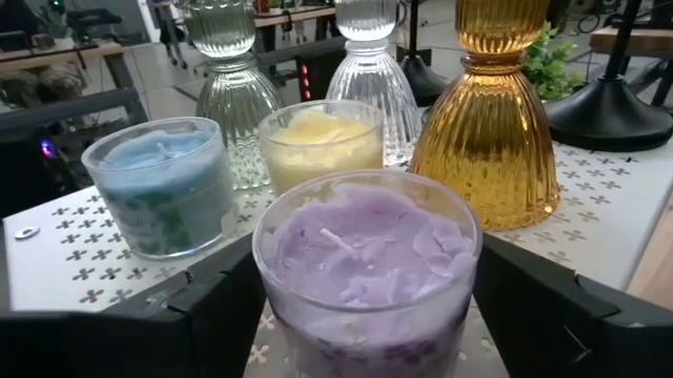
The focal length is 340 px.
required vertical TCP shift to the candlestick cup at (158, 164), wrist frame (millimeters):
22 up
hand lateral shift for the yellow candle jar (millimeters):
17 left
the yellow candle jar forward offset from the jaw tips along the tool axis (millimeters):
34
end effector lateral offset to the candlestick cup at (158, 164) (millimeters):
77 left
